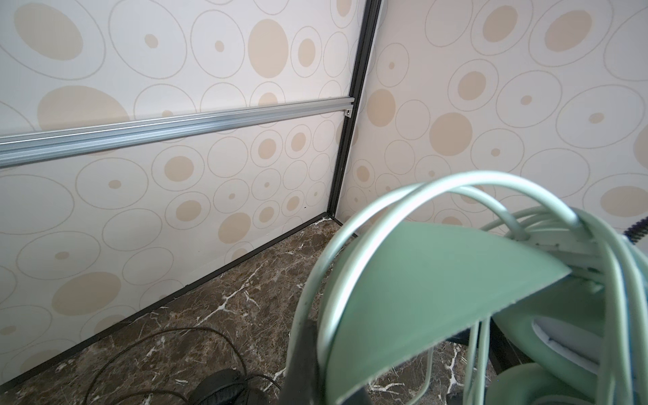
Is the green headband at (421,281) more than 4 centimeters from where the picture was taken? (yes/no)

yes

depth from camera for the spot at (566,207)
Give it in cm.

9.3

Where along the depth axis is the spot at (444,246), counting from the camera, in cm?

8.5

What is the distance between the camera and the spot at (180,367), in cm?

48.8

Less than 100 centimeters between the lens and the spot at (295,106)? (yes/no)

yes

Given the spot at (227,304) and the spot at (480,69), return the one farther from the camera.

spot at (227,304)

How far is it from the spot at (566,207) over to the green headband at (421,281), in cm?

7.2

How far off is the spot at (480,69) from the spot at (180,367), in cm?

91.1

